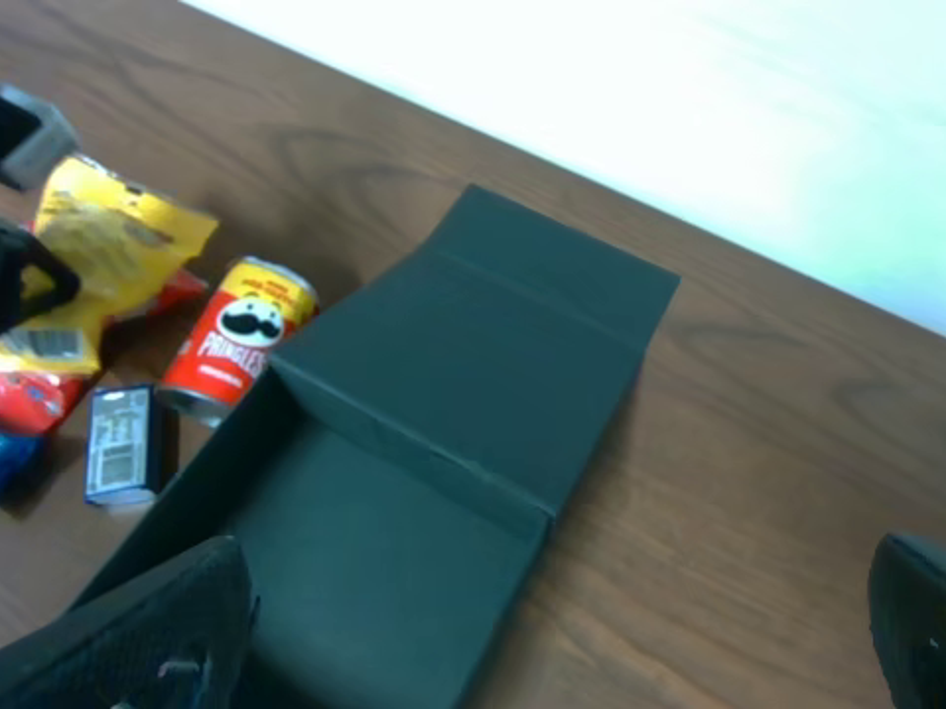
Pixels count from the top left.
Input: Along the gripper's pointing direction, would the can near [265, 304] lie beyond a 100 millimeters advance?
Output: Yes.
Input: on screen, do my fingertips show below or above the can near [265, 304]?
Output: Below.
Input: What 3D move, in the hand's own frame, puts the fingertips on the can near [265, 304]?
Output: Left: 19.0 centimeters, down: 7.5 centimeters, forward: 32.2 centimeters.
